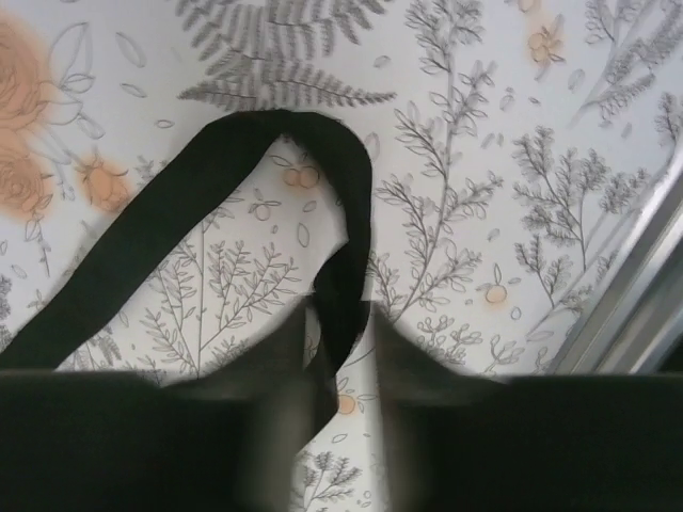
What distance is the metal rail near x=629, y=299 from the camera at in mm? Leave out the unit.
178
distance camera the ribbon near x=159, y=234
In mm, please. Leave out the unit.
176
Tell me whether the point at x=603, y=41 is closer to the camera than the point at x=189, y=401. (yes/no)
no
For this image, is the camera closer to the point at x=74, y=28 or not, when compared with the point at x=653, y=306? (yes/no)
yes
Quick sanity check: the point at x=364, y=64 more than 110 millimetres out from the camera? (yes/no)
yes
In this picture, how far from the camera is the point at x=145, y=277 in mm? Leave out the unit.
187
